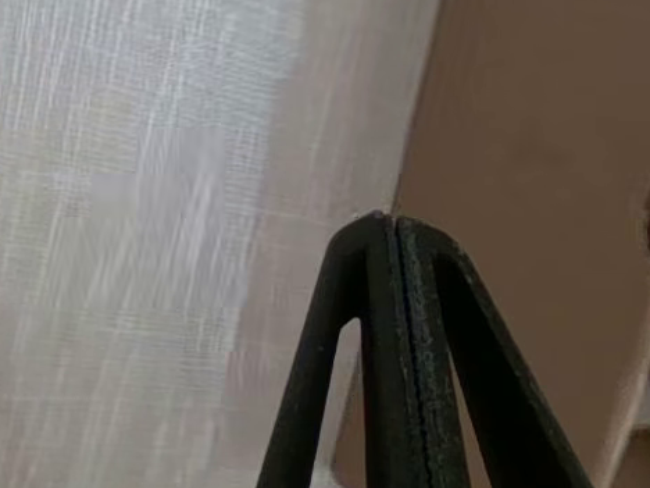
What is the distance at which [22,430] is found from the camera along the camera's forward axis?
0.896ft

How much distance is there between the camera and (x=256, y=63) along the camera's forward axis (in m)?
0.271

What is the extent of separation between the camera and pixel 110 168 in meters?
0.260

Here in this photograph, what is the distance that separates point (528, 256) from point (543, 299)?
0.014 meters

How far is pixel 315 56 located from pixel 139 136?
0.197ft

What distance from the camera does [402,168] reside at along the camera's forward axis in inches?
12.15

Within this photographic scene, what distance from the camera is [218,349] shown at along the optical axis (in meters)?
0.297

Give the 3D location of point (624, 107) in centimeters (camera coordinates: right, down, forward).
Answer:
(7.5, -3.4, 23.0)

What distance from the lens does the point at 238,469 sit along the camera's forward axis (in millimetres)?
318

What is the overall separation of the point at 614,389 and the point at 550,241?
0.147 ft

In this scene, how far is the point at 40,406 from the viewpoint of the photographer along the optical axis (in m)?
0.273

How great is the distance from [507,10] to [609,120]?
2.09 inches

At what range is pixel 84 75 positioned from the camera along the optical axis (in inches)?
9.78

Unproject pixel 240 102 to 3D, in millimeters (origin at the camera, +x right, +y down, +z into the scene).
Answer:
(-26, -42, 273)

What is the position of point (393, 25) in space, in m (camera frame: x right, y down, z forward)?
(0.021, -0.069, 0.290)

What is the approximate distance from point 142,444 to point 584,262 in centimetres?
15.3

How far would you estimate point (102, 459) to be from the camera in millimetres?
290

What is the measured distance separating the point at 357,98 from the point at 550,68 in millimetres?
65
